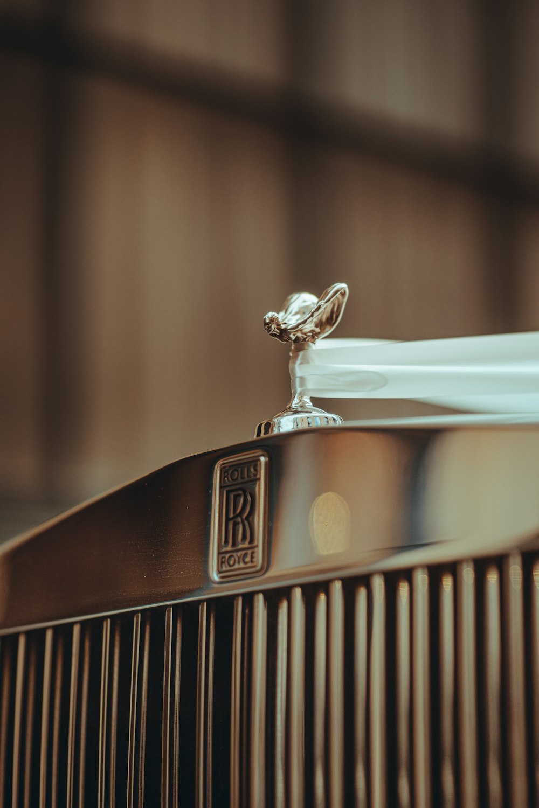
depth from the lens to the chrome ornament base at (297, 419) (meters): 0.90
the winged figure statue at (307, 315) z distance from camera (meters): 0.93
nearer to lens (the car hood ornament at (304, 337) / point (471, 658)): point (471, 658)
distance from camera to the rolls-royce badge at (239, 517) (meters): 0.83
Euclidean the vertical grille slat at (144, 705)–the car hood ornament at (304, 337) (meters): 0.27
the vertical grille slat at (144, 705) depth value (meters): 0.89
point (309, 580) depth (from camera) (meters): 0.80
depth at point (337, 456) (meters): 0.80
